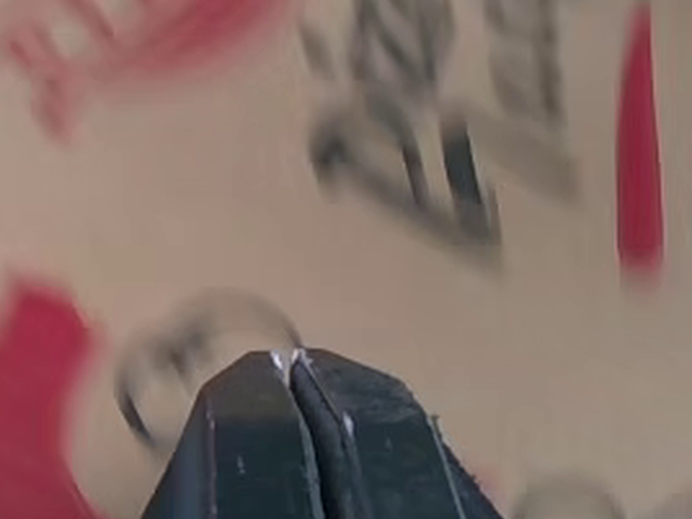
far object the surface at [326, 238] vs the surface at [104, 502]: surface at [326, 238]
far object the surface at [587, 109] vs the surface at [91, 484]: surface at [587, 109]
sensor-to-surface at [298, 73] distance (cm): 16
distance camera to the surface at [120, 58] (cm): 16
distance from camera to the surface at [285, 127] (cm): 15
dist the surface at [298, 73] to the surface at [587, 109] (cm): 4
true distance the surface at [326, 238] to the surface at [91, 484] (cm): 5
